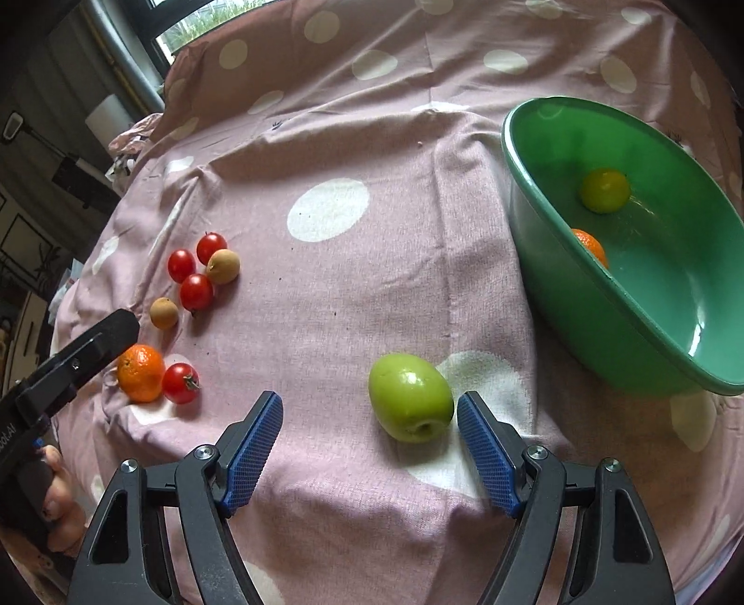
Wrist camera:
the green apple at (409, 393) real width:
3.1 cm
lens-to-green apple at (409, 393) distance:
10.7 cm
the orange at (140, 368) camera depth:
14.7 cm
